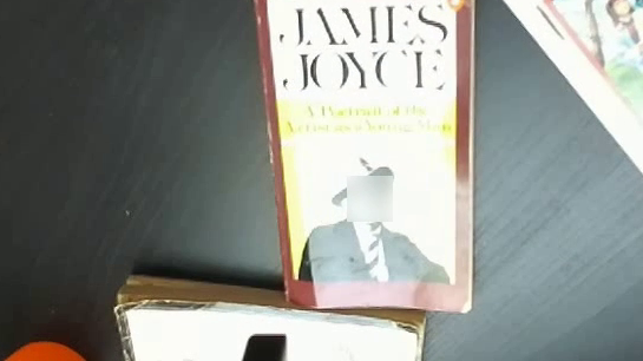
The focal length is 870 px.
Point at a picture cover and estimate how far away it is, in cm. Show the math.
Location: (363, 26)
Opposite edges: (270, 136), (470, 136)
Apparent span = 470 - 270 = 200 px
True span ≈ 10.5 cm
Distance from the camera = focal length * true span / apparent span = 870 * 10.5 / 200 = 45.7 cm
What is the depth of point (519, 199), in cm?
46.4
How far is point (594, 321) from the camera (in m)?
0.49
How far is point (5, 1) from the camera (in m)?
0.45
